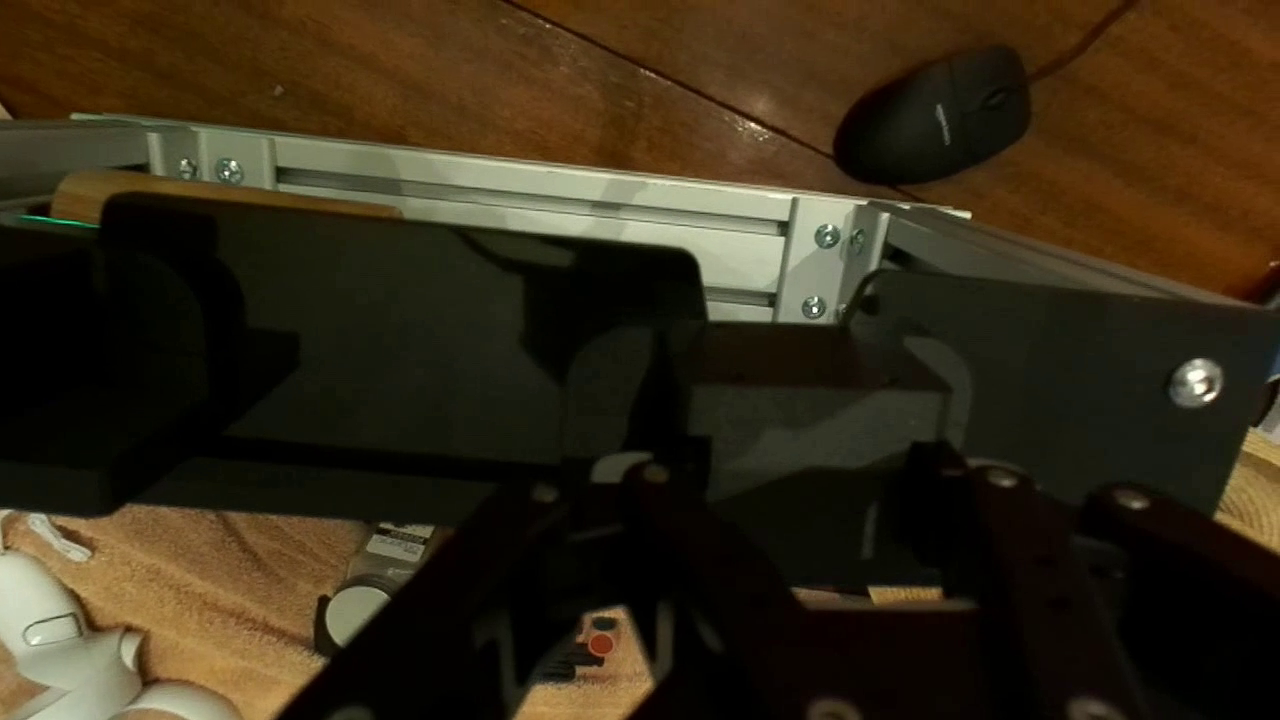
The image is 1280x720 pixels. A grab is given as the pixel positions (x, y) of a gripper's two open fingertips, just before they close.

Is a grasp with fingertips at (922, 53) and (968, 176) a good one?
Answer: Yes

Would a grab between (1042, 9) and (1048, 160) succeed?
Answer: No

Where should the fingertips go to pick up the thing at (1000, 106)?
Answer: [[912, 51], [948, 190]]

